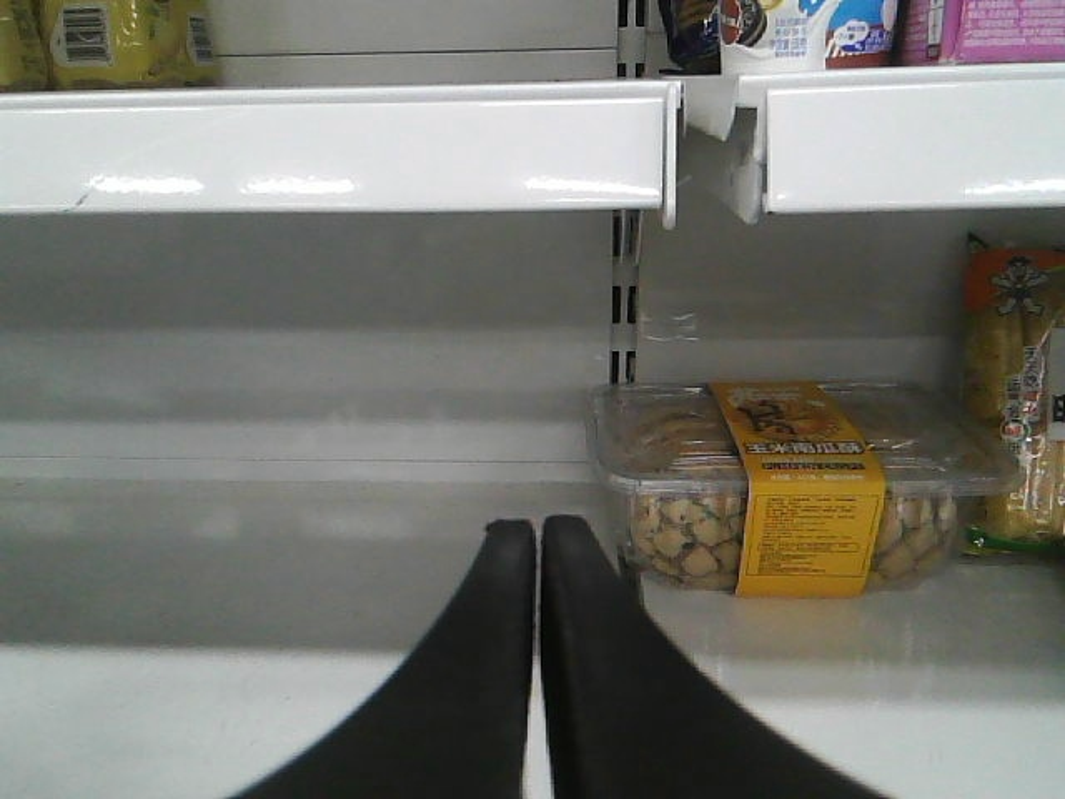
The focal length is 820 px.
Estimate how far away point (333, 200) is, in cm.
21.9
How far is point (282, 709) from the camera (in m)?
0.423
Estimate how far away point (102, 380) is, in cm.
64.3
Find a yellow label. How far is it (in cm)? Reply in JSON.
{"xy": [816, 500], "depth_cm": 45.2}
